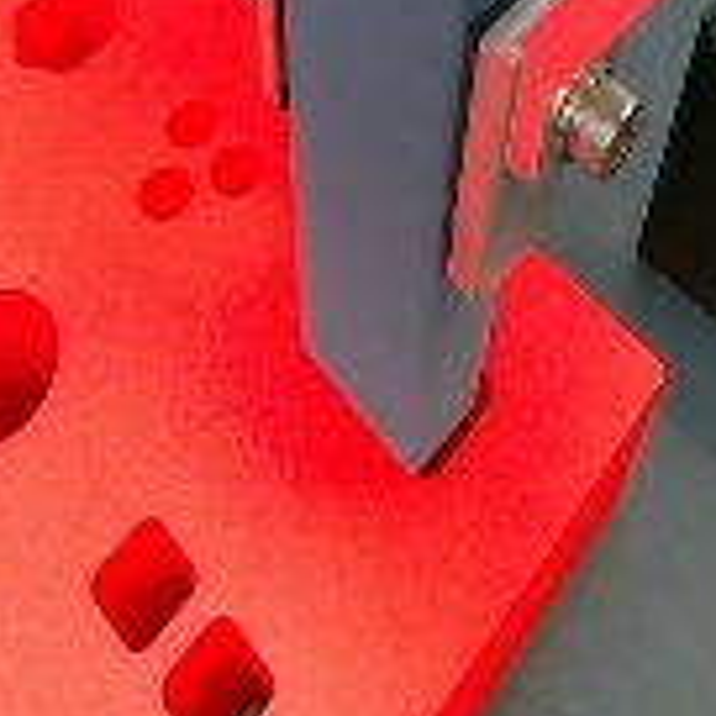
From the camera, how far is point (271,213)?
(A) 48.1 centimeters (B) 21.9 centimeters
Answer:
B
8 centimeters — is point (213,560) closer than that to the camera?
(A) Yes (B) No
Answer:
B
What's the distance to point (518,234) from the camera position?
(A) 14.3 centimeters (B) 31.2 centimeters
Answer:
A
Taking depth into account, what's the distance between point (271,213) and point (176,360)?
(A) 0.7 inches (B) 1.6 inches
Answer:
B
